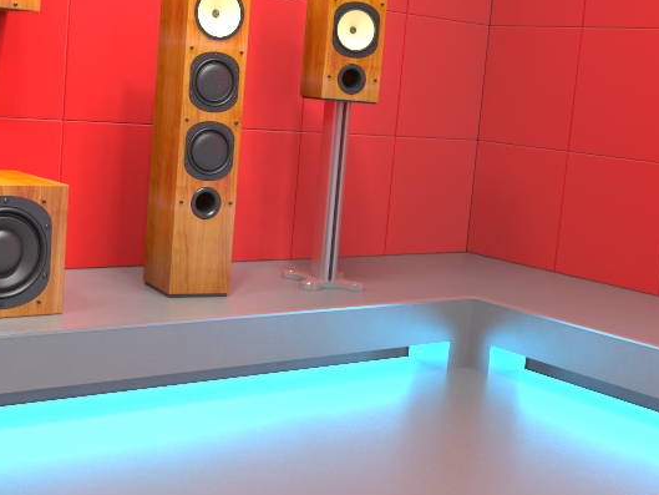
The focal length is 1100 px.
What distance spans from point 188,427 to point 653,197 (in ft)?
7.05

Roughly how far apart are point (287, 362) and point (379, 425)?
0.59 meters

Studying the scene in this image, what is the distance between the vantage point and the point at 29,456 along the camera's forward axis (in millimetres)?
2635

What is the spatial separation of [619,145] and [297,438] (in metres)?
2.05

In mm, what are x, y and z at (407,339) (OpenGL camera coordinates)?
(261, -306, -3685)

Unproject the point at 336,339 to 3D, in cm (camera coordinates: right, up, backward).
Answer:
(2, -29, -348)

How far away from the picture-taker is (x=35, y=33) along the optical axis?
138 inches

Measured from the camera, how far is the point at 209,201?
3.44m

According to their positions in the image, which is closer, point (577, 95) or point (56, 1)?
point (56, 1)

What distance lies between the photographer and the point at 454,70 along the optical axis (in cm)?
473

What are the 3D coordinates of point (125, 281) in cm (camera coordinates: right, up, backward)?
(-67, -11, -360)

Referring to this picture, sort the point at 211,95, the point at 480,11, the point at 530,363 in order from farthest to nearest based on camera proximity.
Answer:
the point at 480,11
the point at 530,363
the point at 211,95

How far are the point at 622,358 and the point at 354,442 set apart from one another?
0.95 meters

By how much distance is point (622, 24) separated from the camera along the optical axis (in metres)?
4.30

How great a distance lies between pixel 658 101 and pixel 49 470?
2.72 metres

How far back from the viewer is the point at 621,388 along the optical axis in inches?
144

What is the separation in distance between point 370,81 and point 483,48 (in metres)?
1.30

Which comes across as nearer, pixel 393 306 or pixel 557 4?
pixel 393 306

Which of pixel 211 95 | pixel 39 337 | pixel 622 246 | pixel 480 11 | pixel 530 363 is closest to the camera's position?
pixel 39 337

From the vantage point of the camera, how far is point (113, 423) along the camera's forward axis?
294cm

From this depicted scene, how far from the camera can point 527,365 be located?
12.9 feet

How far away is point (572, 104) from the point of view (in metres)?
4.50

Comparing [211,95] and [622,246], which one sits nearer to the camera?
[211,95]
